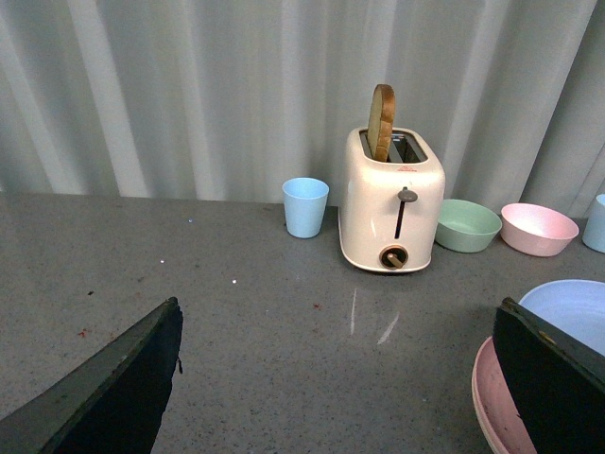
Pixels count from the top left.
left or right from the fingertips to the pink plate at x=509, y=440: right
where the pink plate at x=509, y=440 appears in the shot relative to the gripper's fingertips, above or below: below
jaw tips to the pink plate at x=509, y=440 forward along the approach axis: 12.1 centimeters
